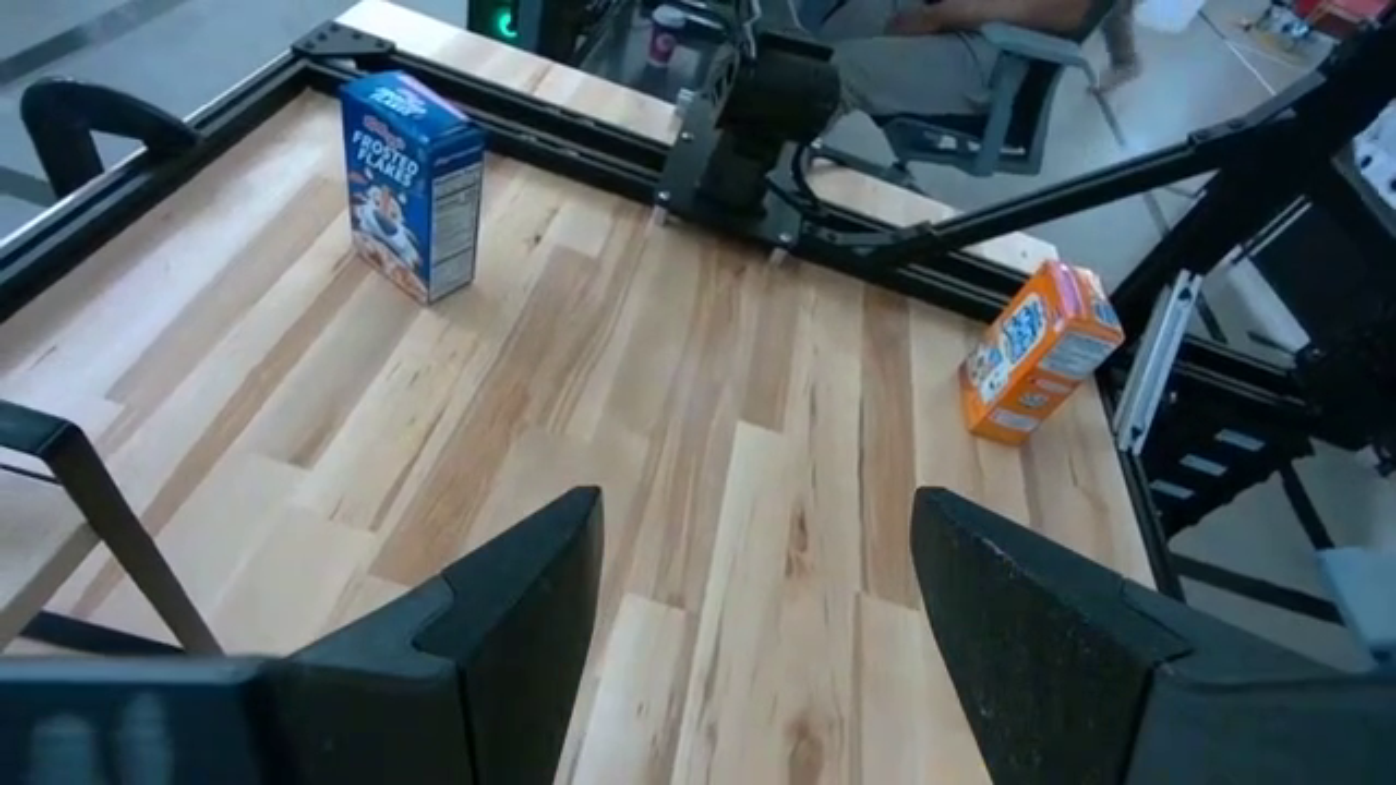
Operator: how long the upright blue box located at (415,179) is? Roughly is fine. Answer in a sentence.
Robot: A ruler laid along the upright blue box located at (415,179) would read about 136mm.
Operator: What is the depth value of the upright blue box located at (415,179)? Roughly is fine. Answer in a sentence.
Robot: The estimated depth of the upright blue box located at (415,179) from the camera is 405mm.
